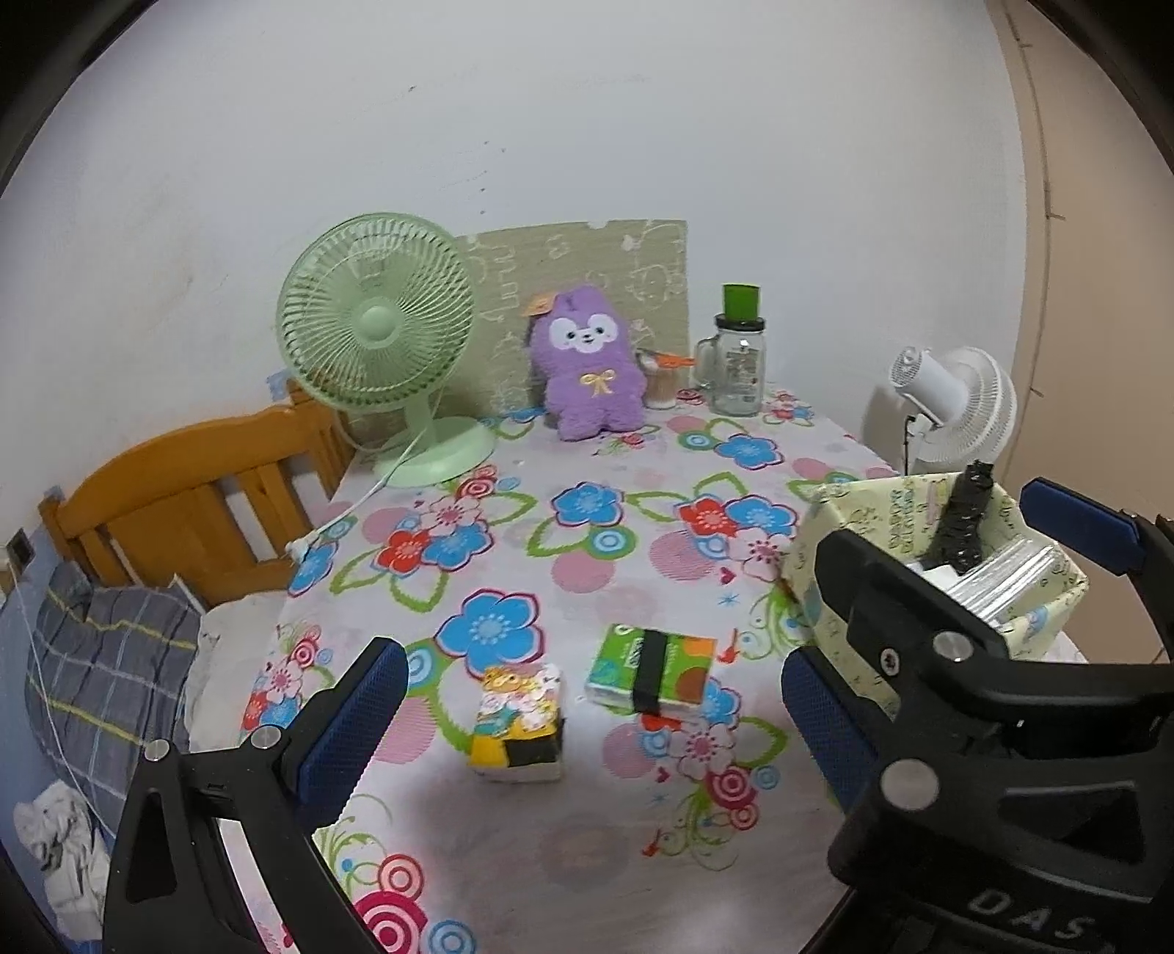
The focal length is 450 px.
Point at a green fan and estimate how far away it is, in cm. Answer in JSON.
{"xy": [376, 303], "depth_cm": 36.2}
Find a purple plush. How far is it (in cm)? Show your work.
Pixel: (580, 349)
Opposite edges: (545, 376), (631, 351)
Apparent size = sqrt((631 - 545)^2 + (376 - 351)^2) = 90 px
Real size ≈ 11.9 cm
Distance from the camera = focal length * real size / apparent size = 450 * 11.9 / 90 = 59.5 cm
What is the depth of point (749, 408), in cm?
60.7
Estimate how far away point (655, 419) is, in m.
0.62
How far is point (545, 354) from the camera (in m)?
0.57
